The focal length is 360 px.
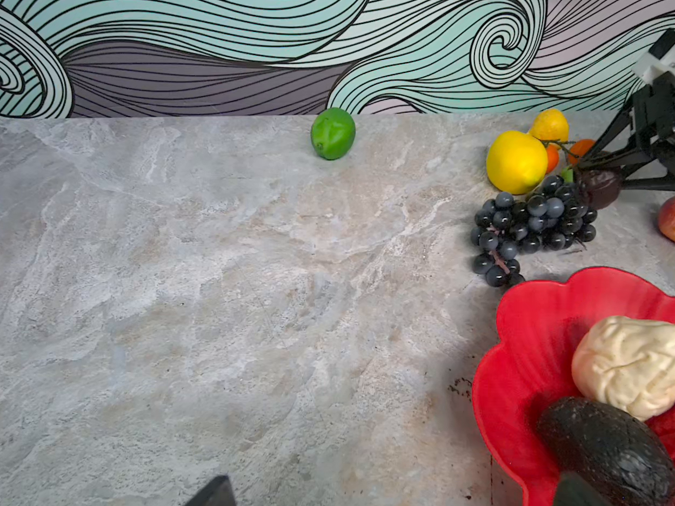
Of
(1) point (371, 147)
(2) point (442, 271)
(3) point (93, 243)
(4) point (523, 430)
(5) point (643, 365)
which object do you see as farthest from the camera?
(1) point (371, 147)

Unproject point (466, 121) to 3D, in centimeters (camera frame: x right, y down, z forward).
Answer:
(20.1, -18.8, 54.7)

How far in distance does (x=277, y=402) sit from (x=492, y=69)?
55.8 centimetres

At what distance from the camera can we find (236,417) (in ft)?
0.876

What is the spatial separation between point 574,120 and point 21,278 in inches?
28.79

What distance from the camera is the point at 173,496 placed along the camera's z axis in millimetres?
237

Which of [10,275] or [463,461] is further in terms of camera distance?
[10,275]

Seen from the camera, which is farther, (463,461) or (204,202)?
(204,202)

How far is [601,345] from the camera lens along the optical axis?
0.227m

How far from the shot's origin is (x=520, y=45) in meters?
0.546

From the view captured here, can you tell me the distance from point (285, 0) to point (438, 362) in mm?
462

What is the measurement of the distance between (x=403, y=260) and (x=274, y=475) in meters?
0.208

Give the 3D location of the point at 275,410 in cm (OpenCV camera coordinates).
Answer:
(-4.3, 10.8, 26.9)

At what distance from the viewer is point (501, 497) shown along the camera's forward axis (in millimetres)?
218

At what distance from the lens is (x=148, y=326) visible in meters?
0.322

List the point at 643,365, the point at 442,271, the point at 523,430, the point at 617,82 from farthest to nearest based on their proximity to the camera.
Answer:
the point at 617,82 → the point at 442,271 → the point at 523,430 → the point at 643,365

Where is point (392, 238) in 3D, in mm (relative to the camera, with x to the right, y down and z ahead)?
(60, -13, 383)

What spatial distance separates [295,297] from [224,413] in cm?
10.5

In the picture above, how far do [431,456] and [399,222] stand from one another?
23.0 cm

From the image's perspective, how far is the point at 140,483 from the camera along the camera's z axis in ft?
0.799

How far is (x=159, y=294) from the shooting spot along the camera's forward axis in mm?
345

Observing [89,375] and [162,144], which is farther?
[162,144]

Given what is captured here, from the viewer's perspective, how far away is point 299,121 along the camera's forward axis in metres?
0.543
